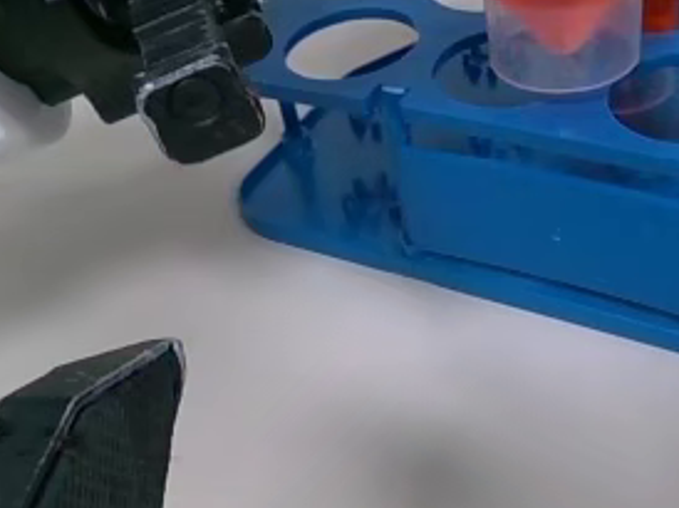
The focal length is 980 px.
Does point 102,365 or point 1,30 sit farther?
point 1,30

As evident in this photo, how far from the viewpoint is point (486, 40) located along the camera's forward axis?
0.204 meters

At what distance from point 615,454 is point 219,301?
8.9cm

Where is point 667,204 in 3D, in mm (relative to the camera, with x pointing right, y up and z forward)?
(58, 9, 173)

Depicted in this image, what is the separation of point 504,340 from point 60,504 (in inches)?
5.11

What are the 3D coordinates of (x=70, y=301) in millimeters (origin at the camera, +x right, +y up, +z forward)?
(-58, -10, 216)

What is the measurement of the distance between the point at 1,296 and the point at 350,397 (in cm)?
8.8

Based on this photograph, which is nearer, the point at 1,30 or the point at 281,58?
the point at 1,30

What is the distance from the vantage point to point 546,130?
17.6 cm

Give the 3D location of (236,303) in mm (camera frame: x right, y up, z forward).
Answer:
(-21, -11, 209)

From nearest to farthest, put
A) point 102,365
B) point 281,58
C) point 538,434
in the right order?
point 102,365 < point 538,434 < point 281,58

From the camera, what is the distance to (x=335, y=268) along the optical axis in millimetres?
214

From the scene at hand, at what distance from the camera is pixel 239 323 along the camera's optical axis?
20.3cm

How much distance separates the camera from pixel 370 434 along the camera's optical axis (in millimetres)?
175

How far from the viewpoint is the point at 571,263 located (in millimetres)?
189

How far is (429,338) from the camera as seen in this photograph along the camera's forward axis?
0.192 m

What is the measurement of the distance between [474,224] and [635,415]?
0.051m

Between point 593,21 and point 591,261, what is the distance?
4.4cm

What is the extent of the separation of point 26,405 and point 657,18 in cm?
16.8

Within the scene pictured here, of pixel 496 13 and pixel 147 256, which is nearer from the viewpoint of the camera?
pixel 496 13

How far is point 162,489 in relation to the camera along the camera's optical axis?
0.313ft

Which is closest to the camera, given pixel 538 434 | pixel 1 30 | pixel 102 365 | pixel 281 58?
pixel 102 365

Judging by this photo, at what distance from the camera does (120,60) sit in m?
0.140
